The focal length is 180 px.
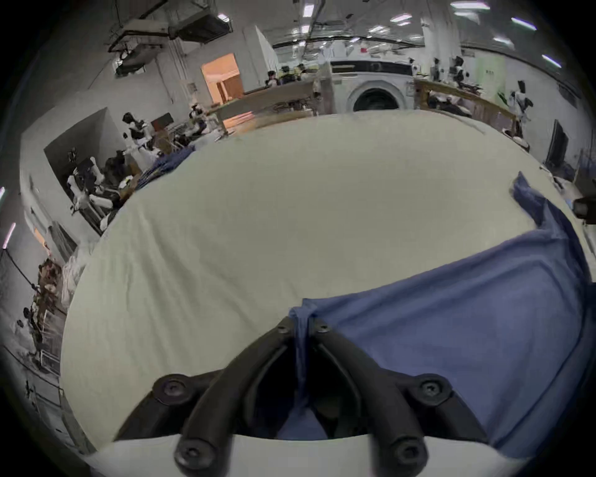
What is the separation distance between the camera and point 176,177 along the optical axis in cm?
47.6

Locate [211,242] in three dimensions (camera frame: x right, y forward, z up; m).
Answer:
(-0.121, 0.230, -0.005)

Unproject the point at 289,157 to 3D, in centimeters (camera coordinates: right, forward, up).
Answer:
(-1.9, 36.0, 17.9)

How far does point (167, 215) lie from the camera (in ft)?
1.041

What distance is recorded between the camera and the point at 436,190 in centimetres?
21.0

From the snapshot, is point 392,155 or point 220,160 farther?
point 220,160

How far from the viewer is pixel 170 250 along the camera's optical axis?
0.240 m

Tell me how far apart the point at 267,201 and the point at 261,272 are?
4.86 inches

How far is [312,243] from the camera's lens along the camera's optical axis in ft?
0.637

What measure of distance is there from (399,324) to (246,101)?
1341mm

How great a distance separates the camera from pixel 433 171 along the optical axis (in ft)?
0.796

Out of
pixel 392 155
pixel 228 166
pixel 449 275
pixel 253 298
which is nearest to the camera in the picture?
pixel 449 275

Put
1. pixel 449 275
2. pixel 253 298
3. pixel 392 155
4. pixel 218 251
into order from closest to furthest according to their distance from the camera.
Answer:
1. pixel 449 275
2. pixel 253 298
3. pixel 218 251
4. pixel 392 155

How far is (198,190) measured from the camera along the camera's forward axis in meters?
0.356

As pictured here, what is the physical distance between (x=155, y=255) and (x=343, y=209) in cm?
31.5

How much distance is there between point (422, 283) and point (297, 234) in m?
0.142

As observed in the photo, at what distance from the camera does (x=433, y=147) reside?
0.306 meters

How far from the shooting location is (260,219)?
0.239m

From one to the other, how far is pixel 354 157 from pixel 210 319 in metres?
0.348

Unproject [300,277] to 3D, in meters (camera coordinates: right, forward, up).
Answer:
(0.002, 0.171, -0.038)

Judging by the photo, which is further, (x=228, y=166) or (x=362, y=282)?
(x=228, y=166)

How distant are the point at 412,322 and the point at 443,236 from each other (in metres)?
0.119

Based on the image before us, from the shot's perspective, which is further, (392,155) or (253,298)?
(392,155)
